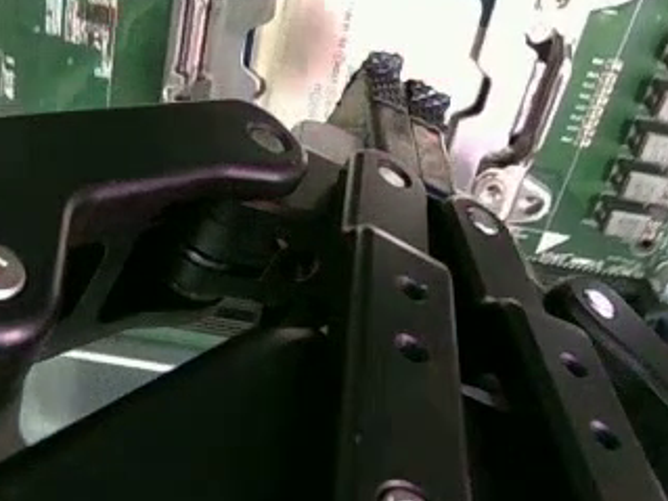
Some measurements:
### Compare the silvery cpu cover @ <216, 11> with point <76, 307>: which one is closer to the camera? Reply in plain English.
Out of the silvery cpu cover @ <216, 11> and point <76, 307>, closest to the camera is point <76, 307>.

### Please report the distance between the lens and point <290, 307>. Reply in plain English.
The camera depth at point <290, 307> is 0.110 meters.

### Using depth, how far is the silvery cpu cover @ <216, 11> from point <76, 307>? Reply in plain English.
The distance from the silvery cpu cover @ <216, 11> to point <76, 307> is 0.088 meters.

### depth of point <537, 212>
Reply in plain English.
The depth of point <537, 212> is 0.200 meters.

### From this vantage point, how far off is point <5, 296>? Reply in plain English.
Seen from the camera, point <5, 296> lies at a depth of 0.069 meters.

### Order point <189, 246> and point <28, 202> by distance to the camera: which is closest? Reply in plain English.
Between point <189, 246> and point <28, 202>, the lens is nearest to point <28, 202>.

